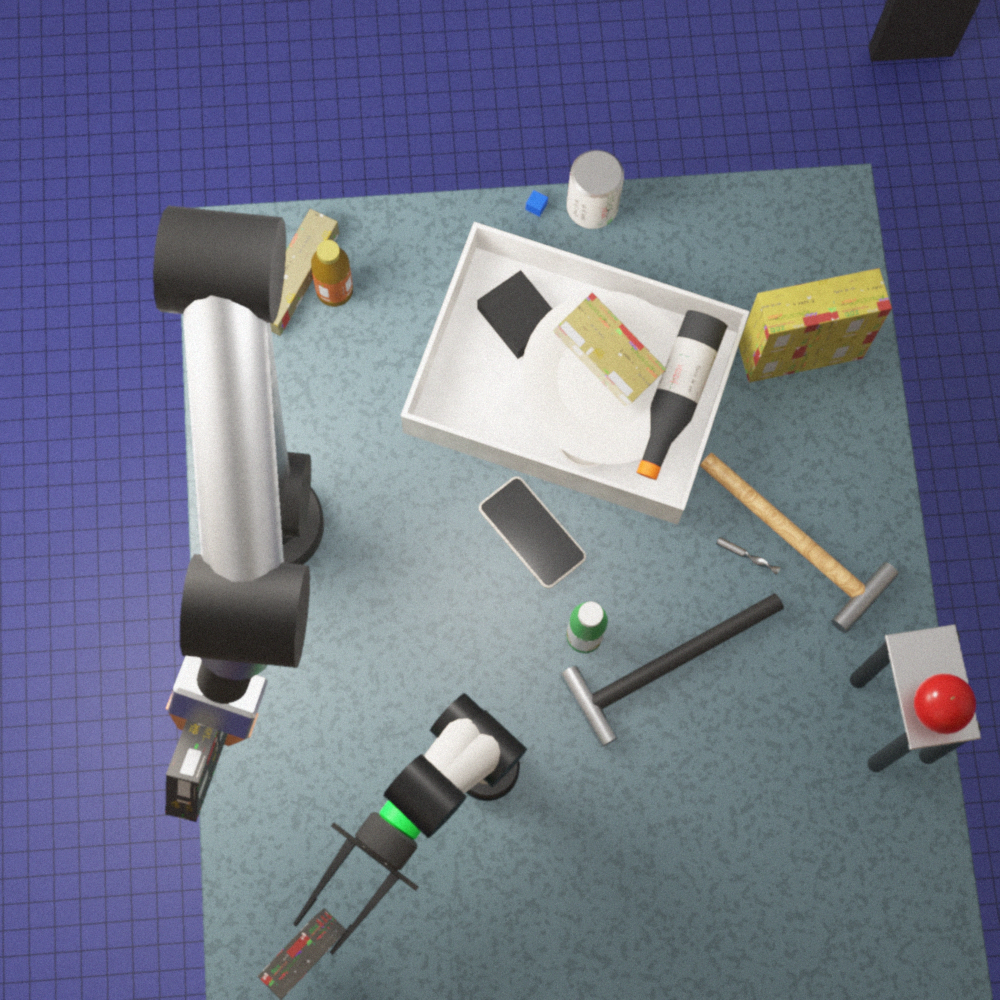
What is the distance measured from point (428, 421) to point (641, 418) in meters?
0.29

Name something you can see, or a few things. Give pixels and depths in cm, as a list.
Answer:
- box (609, 349): 253.2 cm
- bottle (586, 627): 245.6 cm

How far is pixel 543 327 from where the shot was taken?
2600 mm

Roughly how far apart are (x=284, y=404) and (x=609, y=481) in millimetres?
470

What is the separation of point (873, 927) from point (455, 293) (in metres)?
1.02

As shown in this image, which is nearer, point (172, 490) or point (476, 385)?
point (476, 385)

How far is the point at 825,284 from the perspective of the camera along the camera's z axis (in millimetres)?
2513

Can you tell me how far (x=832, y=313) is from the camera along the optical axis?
250.2 centimetres

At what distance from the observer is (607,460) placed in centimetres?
259.2

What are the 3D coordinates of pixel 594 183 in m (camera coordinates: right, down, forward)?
(0.130, -0.437, 2.636)

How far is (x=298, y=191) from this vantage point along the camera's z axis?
363.3 cm

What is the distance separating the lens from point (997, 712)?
3380 mm

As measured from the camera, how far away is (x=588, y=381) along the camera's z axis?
2.61 metres

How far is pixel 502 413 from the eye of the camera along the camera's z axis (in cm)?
265.4

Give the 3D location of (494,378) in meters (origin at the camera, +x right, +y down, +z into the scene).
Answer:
(-0.008, -0.170, 2.668)

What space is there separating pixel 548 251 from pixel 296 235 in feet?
1.17

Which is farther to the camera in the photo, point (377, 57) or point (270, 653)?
point (377, 57)

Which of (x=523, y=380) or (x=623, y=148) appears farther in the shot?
(x=623, y=148)
